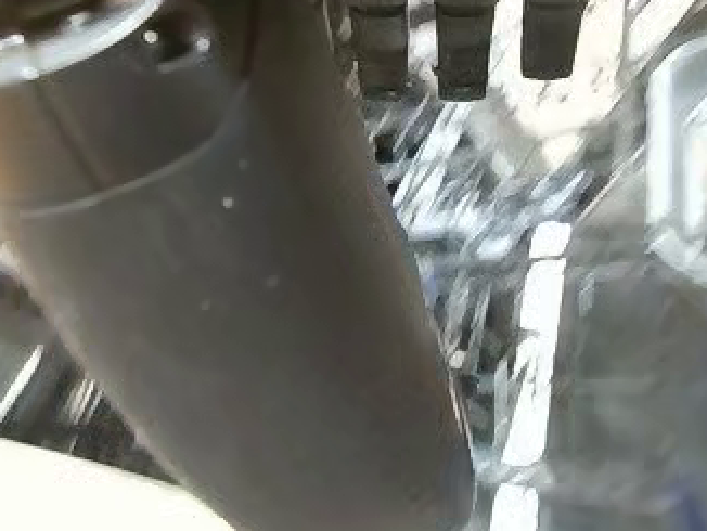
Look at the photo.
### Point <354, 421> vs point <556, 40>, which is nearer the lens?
Point <354, 421>.

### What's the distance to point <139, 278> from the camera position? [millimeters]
63 mm.

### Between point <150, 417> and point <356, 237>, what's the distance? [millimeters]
30 mm.

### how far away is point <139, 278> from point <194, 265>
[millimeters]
5 mm.

